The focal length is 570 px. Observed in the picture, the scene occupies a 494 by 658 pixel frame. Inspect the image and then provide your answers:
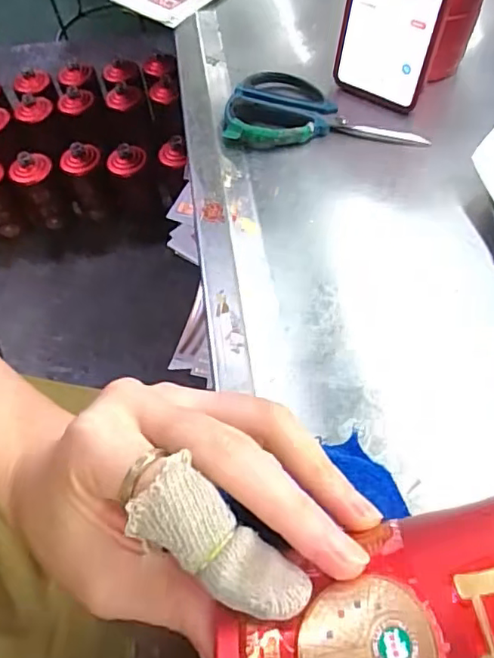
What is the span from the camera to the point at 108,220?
1180 mm

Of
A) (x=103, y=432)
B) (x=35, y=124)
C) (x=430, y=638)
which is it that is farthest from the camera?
(x=35, y=124)

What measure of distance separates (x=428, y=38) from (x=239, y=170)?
0.184 metres

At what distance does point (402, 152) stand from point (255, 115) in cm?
12.6

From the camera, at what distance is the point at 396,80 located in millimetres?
453

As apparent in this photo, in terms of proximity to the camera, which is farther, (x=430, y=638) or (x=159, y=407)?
(x=159, y=407)

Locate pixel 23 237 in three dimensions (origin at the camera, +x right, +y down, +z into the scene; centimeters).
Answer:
(-46.1, -19.3, 117.9)

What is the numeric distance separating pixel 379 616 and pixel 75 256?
1124 millimetres

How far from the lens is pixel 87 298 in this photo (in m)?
1.194

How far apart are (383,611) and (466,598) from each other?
2.4cm

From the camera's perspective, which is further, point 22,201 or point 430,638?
point 22,201

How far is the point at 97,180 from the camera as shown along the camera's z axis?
1142 mm

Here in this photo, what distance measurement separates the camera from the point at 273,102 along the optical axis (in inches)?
18.16

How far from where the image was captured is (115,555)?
0.213m

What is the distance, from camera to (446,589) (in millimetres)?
169

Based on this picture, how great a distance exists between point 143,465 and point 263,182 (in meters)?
0.287

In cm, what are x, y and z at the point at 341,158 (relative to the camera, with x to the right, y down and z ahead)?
(7.7, -13.9, 44.5)

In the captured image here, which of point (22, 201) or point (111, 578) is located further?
point (22, 201)

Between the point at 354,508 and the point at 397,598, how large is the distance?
3.7 centimetres

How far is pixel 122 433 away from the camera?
20.3 centimetres

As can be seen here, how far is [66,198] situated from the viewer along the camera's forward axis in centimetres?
115.9

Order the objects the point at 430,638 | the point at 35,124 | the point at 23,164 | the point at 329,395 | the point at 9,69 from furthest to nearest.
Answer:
the point at 9,69 > the point at 35,124 > the point at 23,164 > the point at 329,395 > the point at 430,638

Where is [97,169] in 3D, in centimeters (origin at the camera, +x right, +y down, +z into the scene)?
(-30.1, -32.3, 112.6)
